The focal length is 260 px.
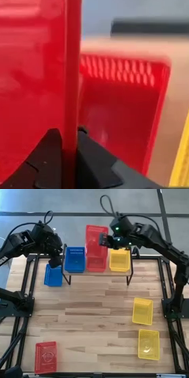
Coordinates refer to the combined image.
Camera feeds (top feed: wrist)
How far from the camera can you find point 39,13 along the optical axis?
0.513 feet

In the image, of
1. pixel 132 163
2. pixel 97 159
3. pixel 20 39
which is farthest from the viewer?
pixel 132 163

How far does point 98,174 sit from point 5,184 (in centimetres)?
2.4

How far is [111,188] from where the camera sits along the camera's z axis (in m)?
0.063

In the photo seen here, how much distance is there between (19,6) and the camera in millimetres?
156

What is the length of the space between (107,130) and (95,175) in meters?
0.237

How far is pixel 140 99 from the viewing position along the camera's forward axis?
0.298 m

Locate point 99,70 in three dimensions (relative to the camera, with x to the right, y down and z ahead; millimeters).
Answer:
(4, -29, 307)

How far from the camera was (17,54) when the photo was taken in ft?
0.533

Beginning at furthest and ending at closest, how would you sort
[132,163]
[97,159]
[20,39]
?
[132,163]
[20,39]
[97,159]

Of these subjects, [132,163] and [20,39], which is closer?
[20,39]

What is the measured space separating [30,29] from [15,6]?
0.057 feet

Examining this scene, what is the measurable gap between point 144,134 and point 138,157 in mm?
26

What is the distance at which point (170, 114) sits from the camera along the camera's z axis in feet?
0.936

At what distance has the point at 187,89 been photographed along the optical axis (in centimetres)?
28.3

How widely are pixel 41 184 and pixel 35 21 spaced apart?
0.398 feet

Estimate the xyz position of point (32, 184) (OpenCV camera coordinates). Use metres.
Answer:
(-0.015, 0.022, 0.059)

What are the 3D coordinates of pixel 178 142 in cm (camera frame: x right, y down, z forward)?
(7.9, 4.6, 27.3)

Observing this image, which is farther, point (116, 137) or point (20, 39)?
point (116, 137)

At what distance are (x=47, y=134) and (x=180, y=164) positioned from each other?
0.500 feet

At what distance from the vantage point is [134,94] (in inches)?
11.87

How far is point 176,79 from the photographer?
28.7 cm
